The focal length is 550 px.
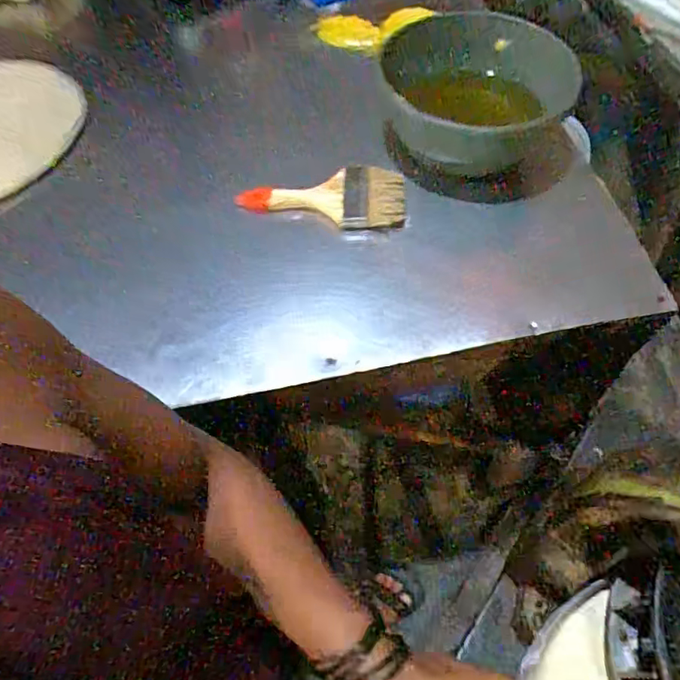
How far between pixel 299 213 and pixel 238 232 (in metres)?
0.08

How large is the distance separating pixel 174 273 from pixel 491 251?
1.399 ft

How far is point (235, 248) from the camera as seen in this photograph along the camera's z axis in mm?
724

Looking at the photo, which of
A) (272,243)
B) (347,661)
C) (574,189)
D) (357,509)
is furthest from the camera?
(272,243)

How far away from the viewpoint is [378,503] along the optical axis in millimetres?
456

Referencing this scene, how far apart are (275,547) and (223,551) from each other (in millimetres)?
39

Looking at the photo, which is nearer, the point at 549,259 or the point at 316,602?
the point at 316,602

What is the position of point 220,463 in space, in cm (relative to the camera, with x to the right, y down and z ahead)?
(-9.3, 9.6, 42.7)

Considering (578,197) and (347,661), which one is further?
(578,197)

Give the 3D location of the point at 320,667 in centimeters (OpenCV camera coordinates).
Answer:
(-1.5, 24.0, 40.1)

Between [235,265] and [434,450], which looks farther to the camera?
[235,265]

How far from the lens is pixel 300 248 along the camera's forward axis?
2.323ft

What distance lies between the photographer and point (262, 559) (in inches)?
16.51

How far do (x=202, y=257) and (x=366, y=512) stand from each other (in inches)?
16.99

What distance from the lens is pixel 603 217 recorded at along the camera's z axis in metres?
0.66

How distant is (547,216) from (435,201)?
139mm

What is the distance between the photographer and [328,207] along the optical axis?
2.331 ft

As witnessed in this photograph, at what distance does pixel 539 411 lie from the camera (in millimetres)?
481

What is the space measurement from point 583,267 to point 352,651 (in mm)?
529

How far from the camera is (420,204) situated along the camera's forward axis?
70.8 centimetres

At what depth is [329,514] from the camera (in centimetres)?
44.7

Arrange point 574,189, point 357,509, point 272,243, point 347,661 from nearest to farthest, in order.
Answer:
1. point 347,661
2. point 357,509
3. point 574,189
4. point 272,243

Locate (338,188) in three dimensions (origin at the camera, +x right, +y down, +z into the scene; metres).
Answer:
(-0.002, -0.196, 0.711)
